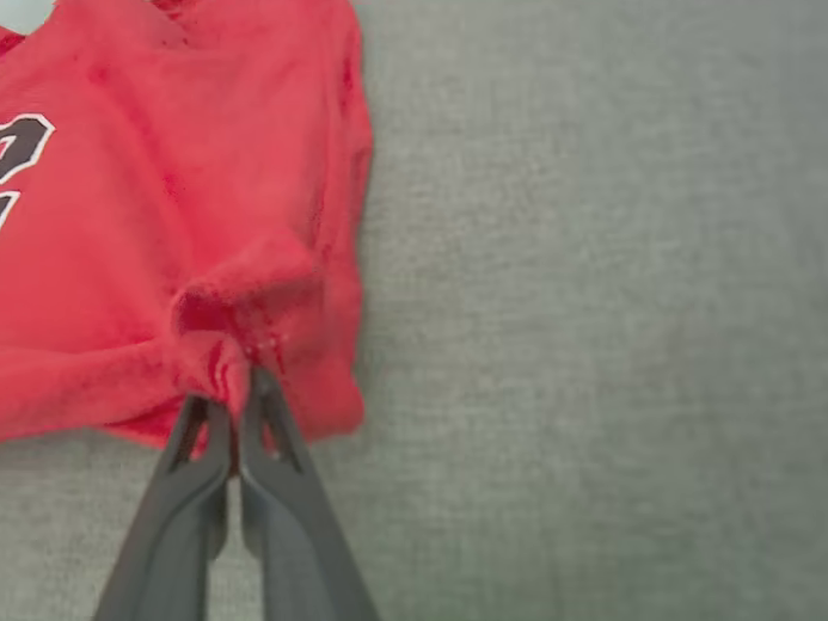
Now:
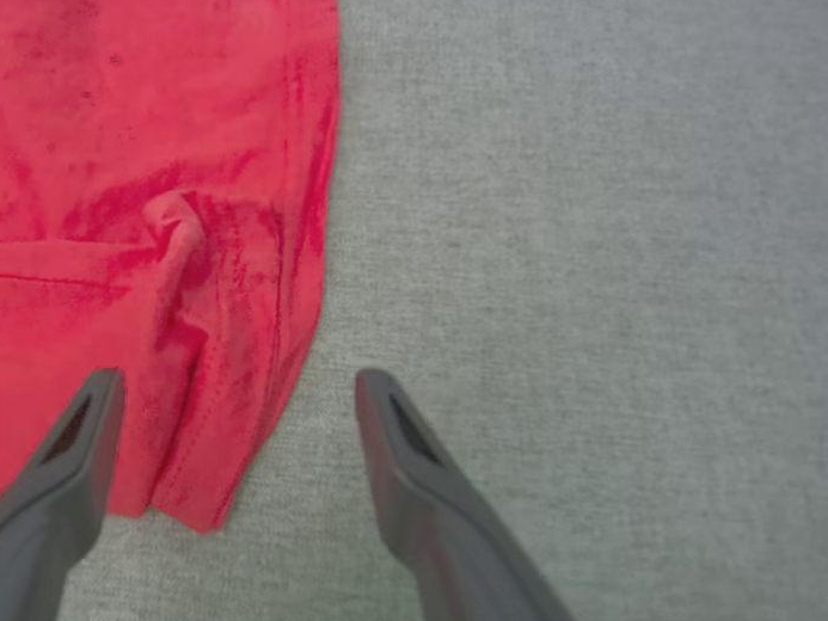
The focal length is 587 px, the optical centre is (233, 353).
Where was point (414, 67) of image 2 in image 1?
[693, 385]
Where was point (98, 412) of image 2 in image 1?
moved
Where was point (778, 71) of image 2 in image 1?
out of view
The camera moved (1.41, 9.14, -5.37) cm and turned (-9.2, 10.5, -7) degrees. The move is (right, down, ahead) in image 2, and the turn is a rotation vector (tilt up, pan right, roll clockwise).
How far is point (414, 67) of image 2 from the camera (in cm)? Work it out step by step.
Same point in image 1: (693, 385)
Lens distortion: too large to triangulate
Depth ≈ 19.3 cm
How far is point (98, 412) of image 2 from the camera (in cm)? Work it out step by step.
Same point in image 1: it moved, so can't triangulate
Depth ≈ 9.3 cm
